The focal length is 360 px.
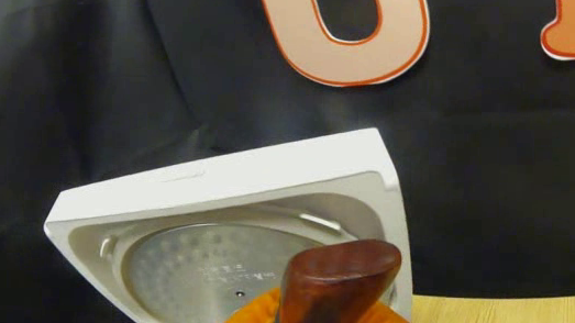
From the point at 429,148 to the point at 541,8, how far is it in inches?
11.49

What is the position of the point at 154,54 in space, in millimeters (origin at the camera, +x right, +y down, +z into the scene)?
(-345, -302, 816)

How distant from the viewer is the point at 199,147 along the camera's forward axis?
0.878m

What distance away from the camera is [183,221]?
186 mm

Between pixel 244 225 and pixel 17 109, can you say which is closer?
pixel 244 225

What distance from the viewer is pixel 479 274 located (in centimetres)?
56.5

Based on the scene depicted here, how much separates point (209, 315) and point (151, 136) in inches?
25.56

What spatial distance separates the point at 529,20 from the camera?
0.328 meters

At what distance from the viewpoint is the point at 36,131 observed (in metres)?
0.588

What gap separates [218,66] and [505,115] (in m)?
0.569

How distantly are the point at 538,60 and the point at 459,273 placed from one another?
18.23 inches

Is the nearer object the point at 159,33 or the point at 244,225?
the point at 244,225

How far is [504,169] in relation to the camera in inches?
17.69

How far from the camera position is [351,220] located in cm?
17.9

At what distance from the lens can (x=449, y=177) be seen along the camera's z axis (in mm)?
514

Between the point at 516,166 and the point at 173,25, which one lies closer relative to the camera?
the point at 516,166

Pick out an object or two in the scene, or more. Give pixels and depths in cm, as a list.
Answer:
- raised lid (240, 241): 19.5 cm

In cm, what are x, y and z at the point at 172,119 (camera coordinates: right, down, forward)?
(-29.2, -11.6, 84.7)
